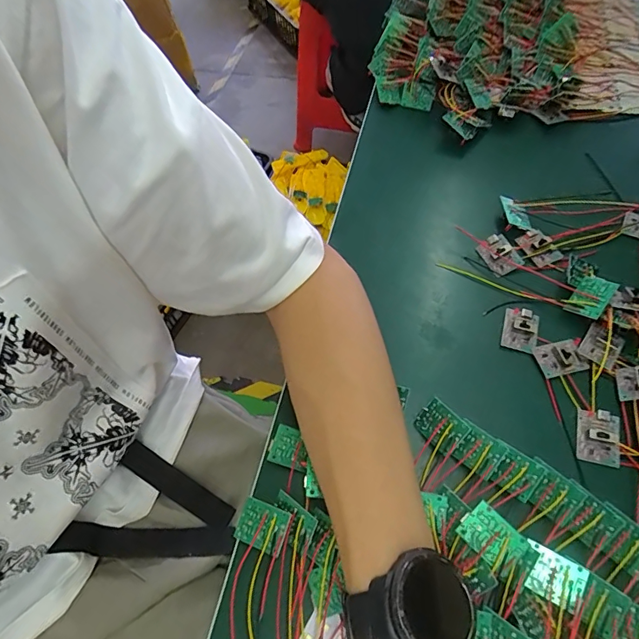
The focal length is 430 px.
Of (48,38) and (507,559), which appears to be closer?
(48,38)

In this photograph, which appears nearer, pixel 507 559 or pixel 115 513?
pixel 507 559

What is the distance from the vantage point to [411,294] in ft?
1.24

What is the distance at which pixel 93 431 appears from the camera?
13.88 inches

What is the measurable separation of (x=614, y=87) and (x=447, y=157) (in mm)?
216

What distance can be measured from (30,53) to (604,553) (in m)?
0.40

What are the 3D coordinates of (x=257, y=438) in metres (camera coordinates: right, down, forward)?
(-0.066, 0.128, 0.464)

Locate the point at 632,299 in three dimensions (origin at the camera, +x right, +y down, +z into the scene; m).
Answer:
(0.248, -0.016, 0.344)

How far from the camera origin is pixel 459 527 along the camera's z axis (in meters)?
0.26

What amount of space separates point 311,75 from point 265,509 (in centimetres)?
145.7

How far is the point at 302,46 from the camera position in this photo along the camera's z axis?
4.490 ft

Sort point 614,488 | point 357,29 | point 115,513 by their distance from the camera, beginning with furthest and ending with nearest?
point 357,29 > point 115,513 > point 614,488

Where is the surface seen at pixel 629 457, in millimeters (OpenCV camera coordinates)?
(212, 95, 297)

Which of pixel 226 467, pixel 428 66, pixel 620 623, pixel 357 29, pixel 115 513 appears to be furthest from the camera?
pixel 357 29

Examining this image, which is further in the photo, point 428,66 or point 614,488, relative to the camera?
point 428,66

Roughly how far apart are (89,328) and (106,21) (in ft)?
0.62

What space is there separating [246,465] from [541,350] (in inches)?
11.89

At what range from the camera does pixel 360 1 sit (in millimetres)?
1028

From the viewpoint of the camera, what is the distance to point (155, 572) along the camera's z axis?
1.251 feet

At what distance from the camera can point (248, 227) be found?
266 millimetres

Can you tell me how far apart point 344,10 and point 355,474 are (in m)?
1.19

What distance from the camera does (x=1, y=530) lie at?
0.977 ft

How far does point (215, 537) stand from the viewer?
0.41m
